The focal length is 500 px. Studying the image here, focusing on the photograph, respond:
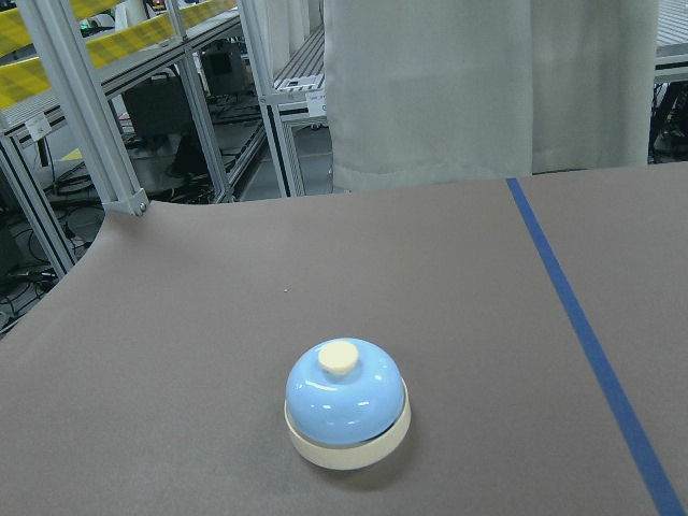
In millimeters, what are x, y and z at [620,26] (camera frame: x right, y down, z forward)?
(488, -412, 875)

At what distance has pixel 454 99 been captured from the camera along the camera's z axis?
39.13 inches

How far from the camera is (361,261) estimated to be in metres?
0.40

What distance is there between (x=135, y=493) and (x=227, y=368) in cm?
9.0

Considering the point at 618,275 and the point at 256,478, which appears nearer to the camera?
the point at 256,478

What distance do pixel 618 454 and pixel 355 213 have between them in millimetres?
303

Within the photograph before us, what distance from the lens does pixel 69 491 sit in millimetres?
256

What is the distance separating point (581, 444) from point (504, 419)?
0.118 ft

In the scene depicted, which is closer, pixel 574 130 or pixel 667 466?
pixel 667 466

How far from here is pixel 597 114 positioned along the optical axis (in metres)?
0.99

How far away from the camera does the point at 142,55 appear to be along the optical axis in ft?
5.80

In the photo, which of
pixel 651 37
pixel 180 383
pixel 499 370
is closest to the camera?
pixel 499 370

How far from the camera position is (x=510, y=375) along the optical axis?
10.97 inches

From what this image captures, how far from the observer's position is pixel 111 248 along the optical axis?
19.06 inches

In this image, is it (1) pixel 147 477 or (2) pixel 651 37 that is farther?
(2) pixel 651 37

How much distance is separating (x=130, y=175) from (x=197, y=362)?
0.27 metres

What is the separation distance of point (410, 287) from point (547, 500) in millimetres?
175

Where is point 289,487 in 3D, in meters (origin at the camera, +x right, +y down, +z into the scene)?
(-0.026, 0.110, 0.241)

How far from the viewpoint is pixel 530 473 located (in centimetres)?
22.6

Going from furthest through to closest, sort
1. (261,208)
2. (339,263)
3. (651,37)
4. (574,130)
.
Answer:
1. (574,130)
2. (651,37)
3. (261,208)
4. (339,263)

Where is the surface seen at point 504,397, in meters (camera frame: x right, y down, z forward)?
(0.086, 0.073, 0.266)

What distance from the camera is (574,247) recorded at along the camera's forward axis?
37.4 cm
